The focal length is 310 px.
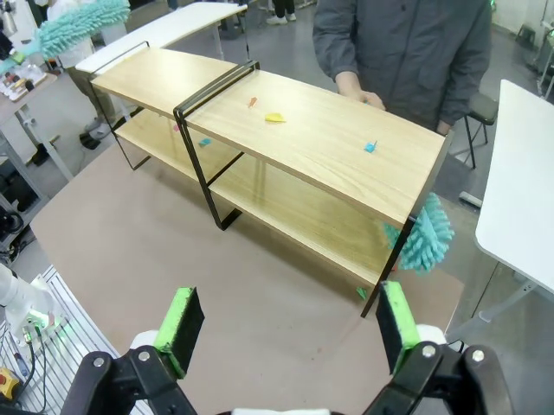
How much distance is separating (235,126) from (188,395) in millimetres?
527

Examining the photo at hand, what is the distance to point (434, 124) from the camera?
813mm

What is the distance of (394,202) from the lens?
1.241ft

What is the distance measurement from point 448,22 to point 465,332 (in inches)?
45.80

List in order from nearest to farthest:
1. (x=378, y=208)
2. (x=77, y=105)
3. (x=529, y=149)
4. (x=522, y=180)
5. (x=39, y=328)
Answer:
(x=378, y=208), (x=39, y=328), (x=522, y=180), (x=529, y=149), (x=77, y=105)

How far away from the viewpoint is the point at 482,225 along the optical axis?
0.723 meters

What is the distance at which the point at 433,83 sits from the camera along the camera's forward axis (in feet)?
2.265

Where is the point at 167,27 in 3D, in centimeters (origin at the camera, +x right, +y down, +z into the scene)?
(-78.3, -132.3, 184.5)

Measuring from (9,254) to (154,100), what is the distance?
2.304m

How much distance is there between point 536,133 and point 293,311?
4.031ft

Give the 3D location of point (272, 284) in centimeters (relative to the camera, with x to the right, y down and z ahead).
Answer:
(-1.2, 15.8, 68.4)

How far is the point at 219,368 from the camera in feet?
1.892

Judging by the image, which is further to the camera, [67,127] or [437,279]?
[67,127]

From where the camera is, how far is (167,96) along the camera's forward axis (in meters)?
0.556

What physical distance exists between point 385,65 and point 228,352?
2.582ft

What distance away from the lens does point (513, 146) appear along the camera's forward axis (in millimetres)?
909

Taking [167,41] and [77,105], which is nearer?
[167,41]

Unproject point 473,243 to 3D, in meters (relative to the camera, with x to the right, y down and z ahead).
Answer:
(1.115, 0.171, 1.526)

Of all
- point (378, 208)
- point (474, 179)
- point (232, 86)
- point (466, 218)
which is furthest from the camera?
point (474, 179)

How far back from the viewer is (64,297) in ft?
2.737

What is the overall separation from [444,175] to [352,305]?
5.220 ft

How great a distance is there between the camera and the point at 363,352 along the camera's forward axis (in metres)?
0.576
